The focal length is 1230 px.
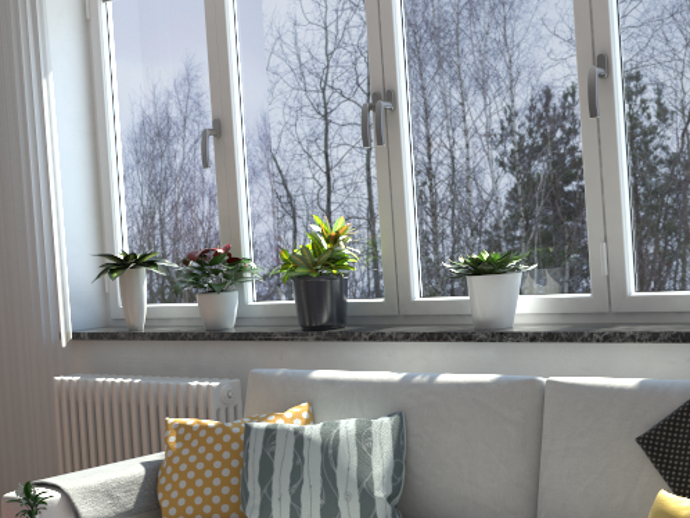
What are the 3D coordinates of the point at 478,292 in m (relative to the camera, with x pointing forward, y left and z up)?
(3.66, -0.39, -0.10)

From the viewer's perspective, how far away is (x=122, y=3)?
494 centimetres

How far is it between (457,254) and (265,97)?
3.28 feet

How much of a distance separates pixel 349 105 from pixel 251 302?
0.84 meters

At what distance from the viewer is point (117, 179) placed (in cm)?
502

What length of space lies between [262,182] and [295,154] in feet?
0.63

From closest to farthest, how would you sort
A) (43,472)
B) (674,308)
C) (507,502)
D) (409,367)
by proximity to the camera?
(507,502), (674,308), (409,367), (43,472)

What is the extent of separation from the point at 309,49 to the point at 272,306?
934 millimetres

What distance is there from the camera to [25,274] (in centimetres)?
490

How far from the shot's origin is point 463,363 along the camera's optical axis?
3.69m

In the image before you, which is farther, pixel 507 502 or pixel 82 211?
pixel 82 211

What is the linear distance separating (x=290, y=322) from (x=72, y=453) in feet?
3.31

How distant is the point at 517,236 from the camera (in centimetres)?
385

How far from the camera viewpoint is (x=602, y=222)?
362cm

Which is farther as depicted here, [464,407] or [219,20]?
[219,20]

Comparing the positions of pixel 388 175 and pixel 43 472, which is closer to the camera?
pixel 388 175

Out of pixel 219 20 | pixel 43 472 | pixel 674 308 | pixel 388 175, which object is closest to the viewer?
pixel 674 308

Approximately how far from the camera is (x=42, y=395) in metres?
4.88

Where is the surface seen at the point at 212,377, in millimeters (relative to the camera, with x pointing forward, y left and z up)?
(4368, 473, -423)

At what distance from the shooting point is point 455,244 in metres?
4.00

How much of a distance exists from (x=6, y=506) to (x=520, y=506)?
4.48 ft

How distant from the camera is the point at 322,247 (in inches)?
161

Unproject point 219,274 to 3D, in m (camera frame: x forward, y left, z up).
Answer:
(4.38, 0.45, -0.06)
